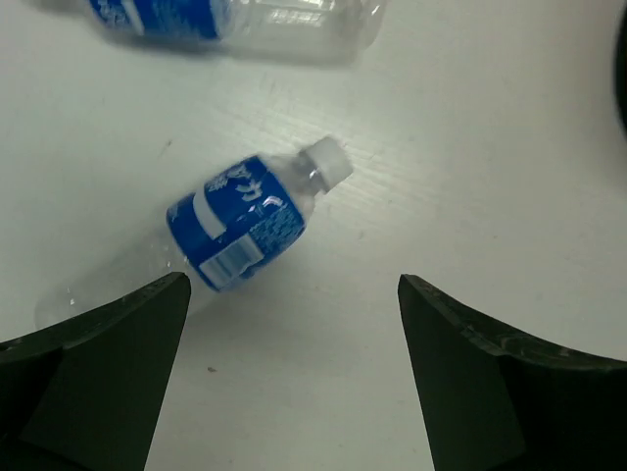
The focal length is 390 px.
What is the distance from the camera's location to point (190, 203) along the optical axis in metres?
0.225

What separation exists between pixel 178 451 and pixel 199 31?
29.9 cm

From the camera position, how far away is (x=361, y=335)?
30.7 centimetres

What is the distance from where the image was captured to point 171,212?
228 mm

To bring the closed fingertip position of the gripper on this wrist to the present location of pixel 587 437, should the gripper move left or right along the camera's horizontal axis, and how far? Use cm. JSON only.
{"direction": "right", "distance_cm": 4.5}

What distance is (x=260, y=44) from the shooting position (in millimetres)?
266

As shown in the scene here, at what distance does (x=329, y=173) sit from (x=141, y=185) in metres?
0.132

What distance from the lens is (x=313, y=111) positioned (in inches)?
10.94

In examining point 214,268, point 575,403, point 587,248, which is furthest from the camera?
point 587,248

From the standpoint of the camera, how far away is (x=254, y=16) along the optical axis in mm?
263

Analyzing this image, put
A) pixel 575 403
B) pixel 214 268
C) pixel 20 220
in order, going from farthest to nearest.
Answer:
1. pixel 20 220
2. pixel 214 268
3. pixel 575 403

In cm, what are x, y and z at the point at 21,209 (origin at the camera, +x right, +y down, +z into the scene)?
(-19.4, -2.0, 25.8)

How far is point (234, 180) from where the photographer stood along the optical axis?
0.225 metres

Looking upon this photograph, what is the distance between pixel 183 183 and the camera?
27.2cm

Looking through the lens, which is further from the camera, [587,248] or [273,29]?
[587,248]

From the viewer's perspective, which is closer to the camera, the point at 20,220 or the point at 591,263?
the point at 20,220

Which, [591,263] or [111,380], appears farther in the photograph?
[591,263]

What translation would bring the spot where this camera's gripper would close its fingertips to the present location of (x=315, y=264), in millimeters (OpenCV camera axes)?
(13, 2, 144)

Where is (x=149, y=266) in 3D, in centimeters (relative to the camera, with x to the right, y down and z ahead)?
(-11.2, 1.9, 27.4)

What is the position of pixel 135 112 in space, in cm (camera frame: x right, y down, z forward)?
(-11.6, -8.6, 26.1)

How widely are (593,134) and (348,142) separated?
208 millimetres

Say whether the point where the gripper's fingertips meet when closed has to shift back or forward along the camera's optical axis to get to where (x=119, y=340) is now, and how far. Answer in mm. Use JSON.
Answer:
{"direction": "back", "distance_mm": 52}

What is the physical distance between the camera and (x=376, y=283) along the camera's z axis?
30.2cm

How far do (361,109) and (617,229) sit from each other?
0.814 feet

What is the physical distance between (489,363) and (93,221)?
268 mm

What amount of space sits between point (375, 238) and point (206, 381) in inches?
6.68

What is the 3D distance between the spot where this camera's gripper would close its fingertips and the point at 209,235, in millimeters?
86
